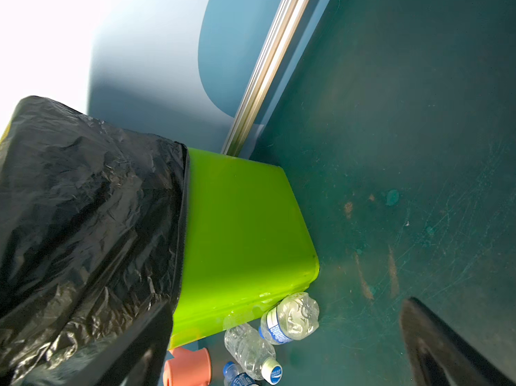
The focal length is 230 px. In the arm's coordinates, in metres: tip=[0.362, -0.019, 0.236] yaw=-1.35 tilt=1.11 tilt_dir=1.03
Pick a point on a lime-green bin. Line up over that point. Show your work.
Lime-green bin: at (243, 233)
Where the gripper would land: (471, 265)
Error right in the picture ≈ -0.219 m
Error up in the picture ≈ 0.028 m
Picture right, in the arm's axes = (cos(yaw), sin(yaw)) = (cos(-1.35), sin(-1.35)) = (0.219, -0.976)
Picture up, in the arm's axes = (-sin(yaw), cos(yaw)) = (0.976, 0.219)
Move = error right × picture right + error up × picture up = -0.219 × (0.219, -0.976) + 0.028 × (0.976, 0.219) = (-0.021, 0.220) m
New position = tip + move = (0.362, -0.019) + (-0.021, 0.220) = (0.341, 0.201) m
Distance to move = √((-0.021)² + 0.220²) = 0.221 m
Lined up already (within 0.02 m)? 0.221 ≥ 0.02, so no
